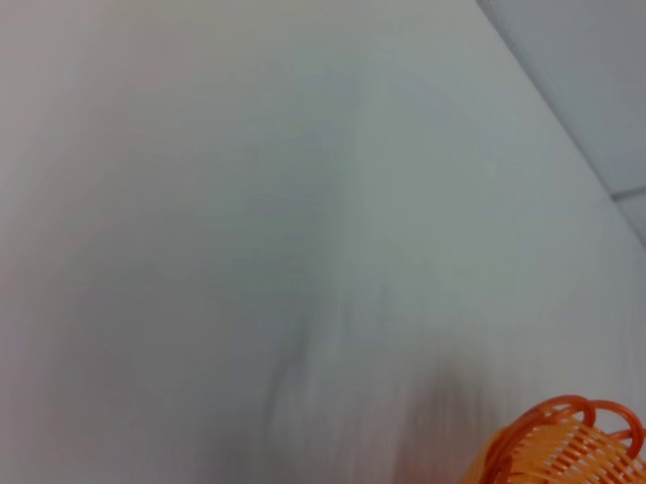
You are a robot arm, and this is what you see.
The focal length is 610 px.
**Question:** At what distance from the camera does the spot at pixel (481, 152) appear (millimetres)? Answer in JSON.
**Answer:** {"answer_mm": 365}

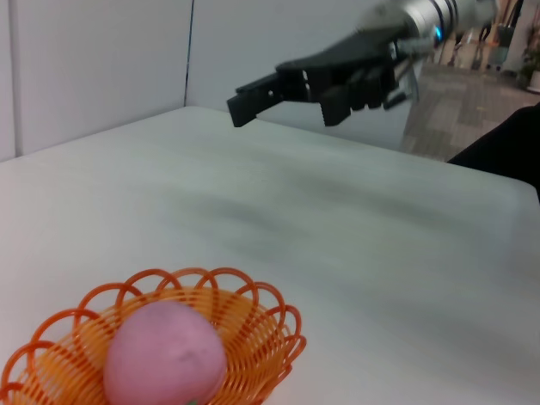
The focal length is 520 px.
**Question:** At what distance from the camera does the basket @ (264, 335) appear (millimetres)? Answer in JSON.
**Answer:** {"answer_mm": 338}

